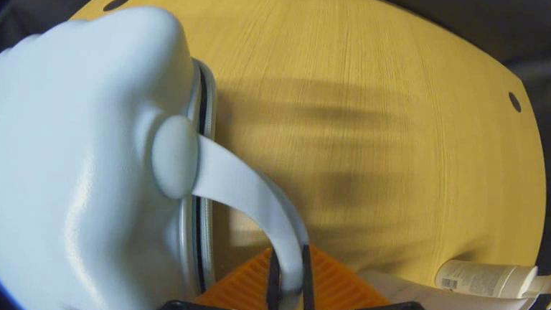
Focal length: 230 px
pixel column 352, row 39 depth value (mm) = 273
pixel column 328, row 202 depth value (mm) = 213
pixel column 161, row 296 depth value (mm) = 75
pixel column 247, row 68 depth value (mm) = 239
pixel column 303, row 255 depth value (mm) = 112
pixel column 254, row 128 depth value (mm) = 222
